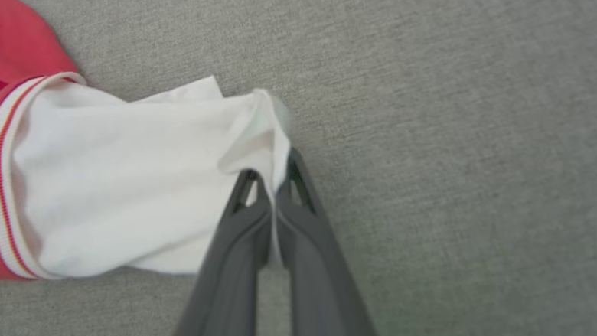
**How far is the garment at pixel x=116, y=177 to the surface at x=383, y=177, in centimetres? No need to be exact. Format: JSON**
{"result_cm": 10}

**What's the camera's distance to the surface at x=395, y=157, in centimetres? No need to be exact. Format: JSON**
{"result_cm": 14}

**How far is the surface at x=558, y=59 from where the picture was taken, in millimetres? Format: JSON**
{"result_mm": 139}

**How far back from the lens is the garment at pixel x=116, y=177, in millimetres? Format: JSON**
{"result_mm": 135}

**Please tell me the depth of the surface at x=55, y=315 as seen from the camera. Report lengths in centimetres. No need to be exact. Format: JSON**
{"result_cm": 15}

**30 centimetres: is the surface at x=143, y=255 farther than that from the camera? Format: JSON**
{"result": false}

